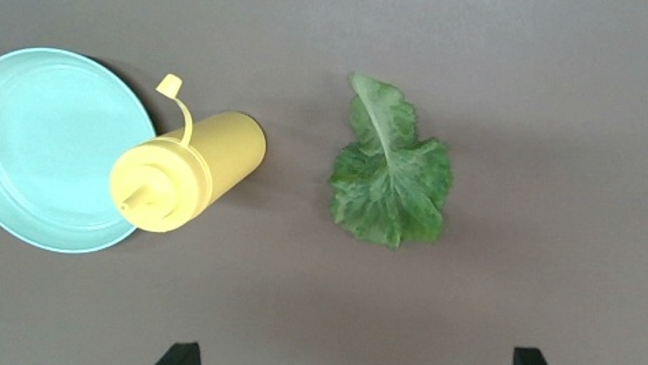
Out of the ruffled green lettuce leaf at 392,170 and the smooth yellow squeeze bottle at 188,170, which one is the farther away? -> ruffled green lettuce leaf
Teleop here, how wide is the ruffled green lettuce leaf at 392,170 so I can set the jaws? Give it in millimetres. -> 111
